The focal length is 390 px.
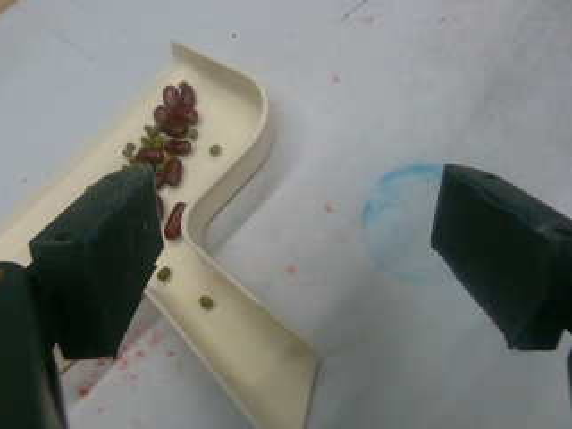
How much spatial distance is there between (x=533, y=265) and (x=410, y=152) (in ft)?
0.310

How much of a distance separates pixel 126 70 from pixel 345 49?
137mm

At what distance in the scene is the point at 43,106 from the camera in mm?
246

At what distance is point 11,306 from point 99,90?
0.212m

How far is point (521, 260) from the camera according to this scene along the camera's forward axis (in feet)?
0.251

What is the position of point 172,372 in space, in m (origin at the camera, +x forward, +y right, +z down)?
(0.142, -0.042, 0.059)

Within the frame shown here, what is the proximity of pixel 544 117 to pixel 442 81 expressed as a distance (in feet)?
0.142

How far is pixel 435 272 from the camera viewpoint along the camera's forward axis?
137 millimetres

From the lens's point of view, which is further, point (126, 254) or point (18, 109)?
point (18, 109)

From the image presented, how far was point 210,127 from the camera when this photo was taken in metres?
0.198

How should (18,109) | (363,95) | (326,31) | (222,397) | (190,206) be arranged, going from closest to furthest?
1. (222,397)
2. (190,206)
3. (363,95)
4. (326,31)
5. (18,109)

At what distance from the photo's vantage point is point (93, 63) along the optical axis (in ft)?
0.834

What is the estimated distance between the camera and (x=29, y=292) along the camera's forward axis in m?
0.066

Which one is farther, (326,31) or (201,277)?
(326,31)

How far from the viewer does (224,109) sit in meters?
0.202

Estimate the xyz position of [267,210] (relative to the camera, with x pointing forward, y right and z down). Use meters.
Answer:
(0.166, -0.008, -0.002)

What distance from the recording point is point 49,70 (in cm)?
26.5

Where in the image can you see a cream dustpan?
(238, 152)
